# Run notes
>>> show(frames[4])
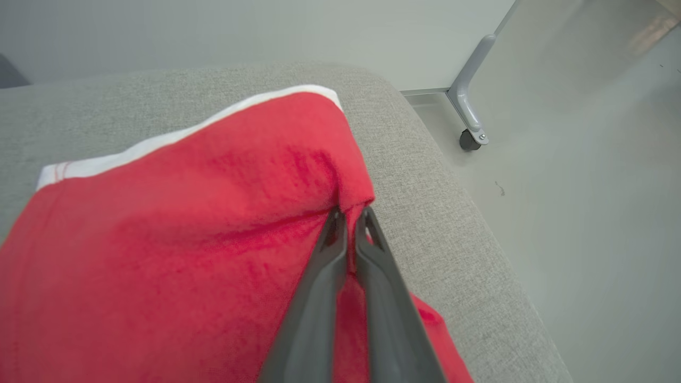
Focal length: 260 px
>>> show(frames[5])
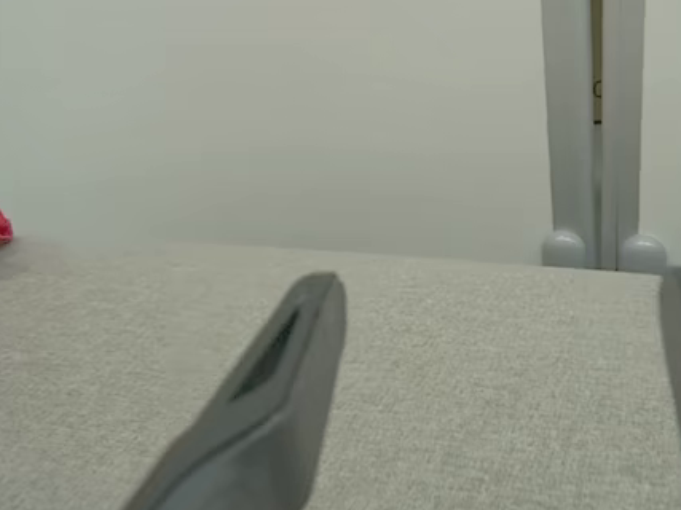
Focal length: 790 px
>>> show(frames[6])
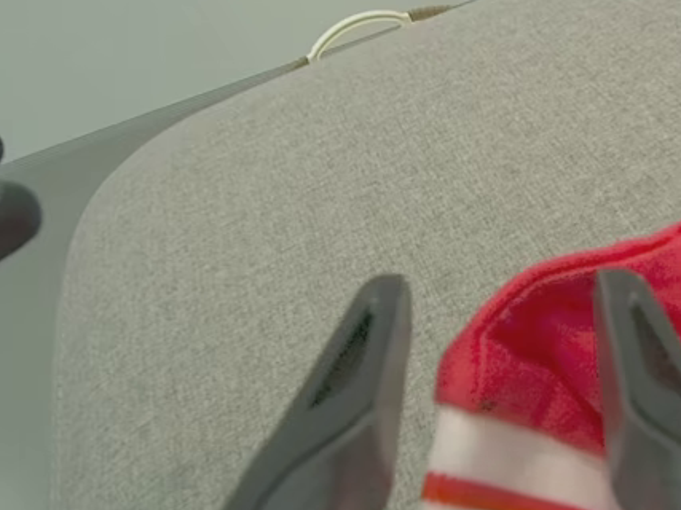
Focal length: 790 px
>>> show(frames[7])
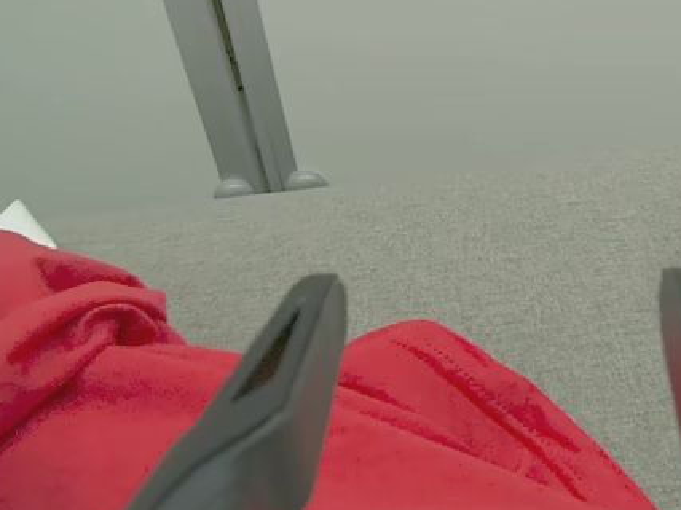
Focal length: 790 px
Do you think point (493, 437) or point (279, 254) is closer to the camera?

Point (493, 437)

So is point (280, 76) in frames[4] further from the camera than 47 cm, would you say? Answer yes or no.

No

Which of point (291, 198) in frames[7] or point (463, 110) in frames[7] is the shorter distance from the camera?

Point (291, 198) in frames[7]

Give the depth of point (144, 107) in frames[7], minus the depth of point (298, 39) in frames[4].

24.5 cm

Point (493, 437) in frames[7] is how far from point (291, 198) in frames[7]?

Roughly 24.1 cm

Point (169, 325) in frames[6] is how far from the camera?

Roughly 29.0 cm

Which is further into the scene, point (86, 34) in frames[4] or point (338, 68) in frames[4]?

Point (86, 34) in frames[4]

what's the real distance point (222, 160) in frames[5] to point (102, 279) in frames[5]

Roughly 37.5 cm

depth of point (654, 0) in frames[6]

Roughly 33.3 cm

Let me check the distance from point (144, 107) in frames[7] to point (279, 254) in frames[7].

Roughly 41.0 cm

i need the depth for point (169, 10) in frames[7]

Roughly 69.4 cm

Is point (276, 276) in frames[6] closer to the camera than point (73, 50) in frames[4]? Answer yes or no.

Yes

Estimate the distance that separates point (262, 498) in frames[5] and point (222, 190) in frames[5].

Roughly 73.5 cm

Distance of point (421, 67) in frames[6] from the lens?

Roughly 35.4 cm

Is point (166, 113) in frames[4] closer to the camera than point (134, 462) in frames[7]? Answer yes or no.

Yes

